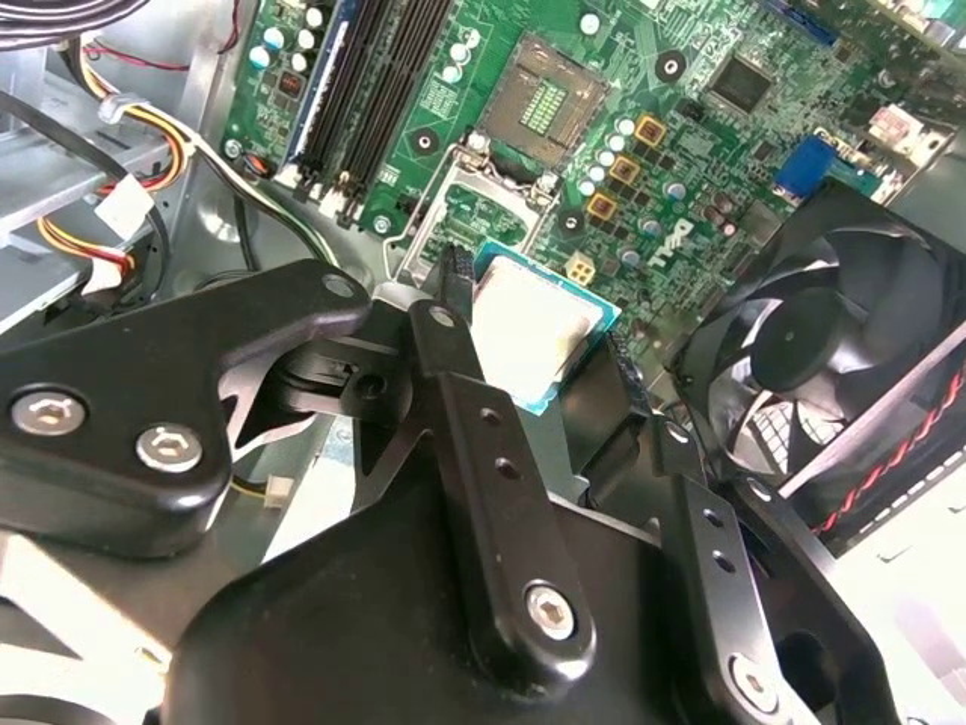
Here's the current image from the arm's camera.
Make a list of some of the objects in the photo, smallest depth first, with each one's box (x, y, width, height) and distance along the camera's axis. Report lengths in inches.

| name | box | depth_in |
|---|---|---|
| black cooling fan | [673, 181, 293, 296] | 7.4 |
| green computer motherboard | [226, 0, 728, 379] | 9.9 |

